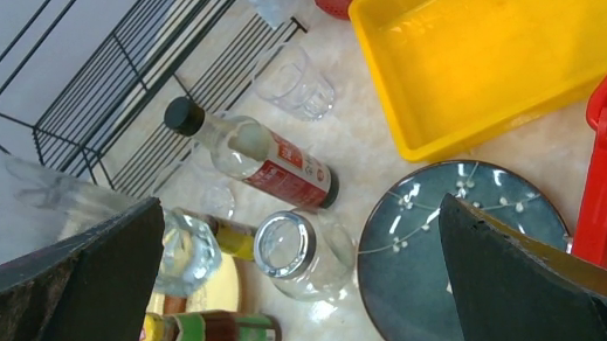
width (the red-labelled bottle located at column 248, row 152) ... 5.9 centimetres
real distance the blue plate located at column 404, row 283 to the yellow tray located at column 492, row 34 ... 31.0 centimetres
the yellow tray located at column 492, row 34 depth from viewpoint ... 54.8 centimetres
the blue plate depth ... 48.6 centimetres
sensor-to-red-labelled bottle located at column 248, row 152 distance ... 45.1 centimetres
